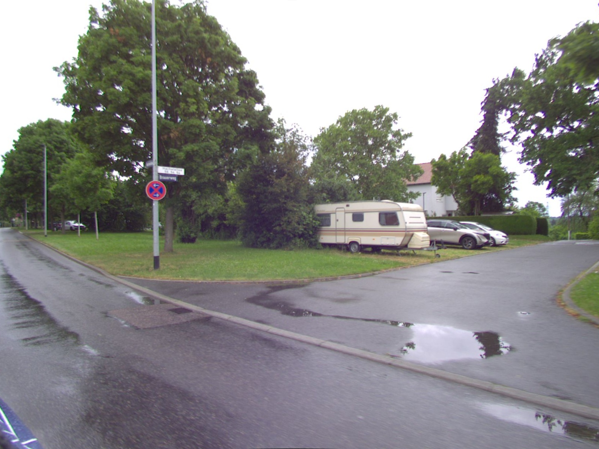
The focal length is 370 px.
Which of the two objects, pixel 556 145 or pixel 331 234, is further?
pixel 556 145

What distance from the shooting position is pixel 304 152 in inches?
741

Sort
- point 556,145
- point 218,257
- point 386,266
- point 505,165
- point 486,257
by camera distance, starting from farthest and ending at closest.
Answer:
1. point 505,165
2. point 556,145
3. point 486,257
4. point 218,257
5. point 386,266

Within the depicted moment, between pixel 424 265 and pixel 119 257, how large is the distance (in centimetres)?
1225

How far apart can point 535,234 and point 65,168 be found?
43223 millimetres

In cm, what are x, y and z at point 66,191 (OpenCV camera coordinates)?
(-2044, -280, 3253)

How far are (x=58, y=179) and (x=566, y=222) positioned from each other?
240 feet

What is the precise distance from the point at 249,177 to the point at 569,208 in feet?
193

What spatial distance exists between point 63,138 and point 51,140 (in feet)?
3.78

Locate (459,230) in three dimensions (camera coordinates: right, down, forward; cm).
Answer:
(911, 31, 2133)

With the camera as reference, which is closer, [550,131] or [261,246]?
[261,246]

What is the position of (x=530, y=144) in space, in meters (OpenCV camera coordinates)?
(20.27, -6.84, 33.06)

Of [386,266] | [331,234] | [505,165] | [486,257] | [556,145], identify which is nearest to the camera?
[386,266]

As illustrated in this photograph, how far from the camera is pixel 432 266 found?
12962 millimetres

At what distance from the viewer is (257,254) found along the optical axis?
15502 millimetres

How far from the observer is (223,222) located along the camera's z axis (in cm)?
3546

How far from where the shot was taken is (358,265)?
1244 cm

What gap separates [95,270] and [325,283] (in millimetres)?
7732

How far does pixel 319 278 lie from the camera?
1025 centimetres

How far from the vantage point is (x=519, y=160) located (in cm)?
3452

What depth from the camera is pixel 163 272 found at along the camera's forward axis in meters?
11.1

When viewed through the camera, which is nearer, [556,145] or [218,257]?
[218,257]

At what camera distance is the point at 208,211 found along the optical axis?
3197 cm
